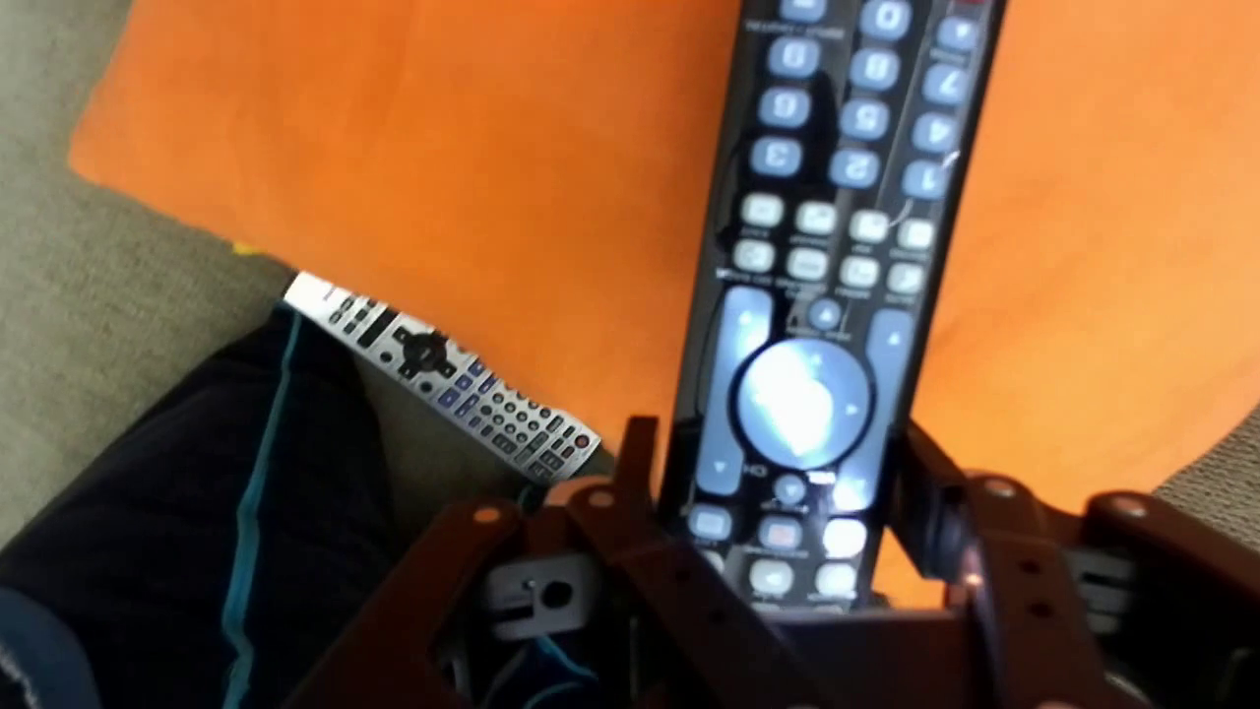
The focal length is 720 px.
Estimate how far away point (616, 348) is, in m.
0.196
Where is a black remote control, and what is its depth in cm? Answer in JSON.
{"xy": [812, 295], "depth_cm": 13.1}
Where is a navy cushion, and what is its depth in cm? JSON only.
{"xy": [187, 473], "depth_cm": 30.6}
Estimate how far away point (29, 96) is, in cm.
36.8
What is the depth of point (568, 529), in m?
0.123
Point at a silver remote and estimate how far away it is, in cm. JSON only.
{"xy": [443, 379], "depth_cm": 39.8}
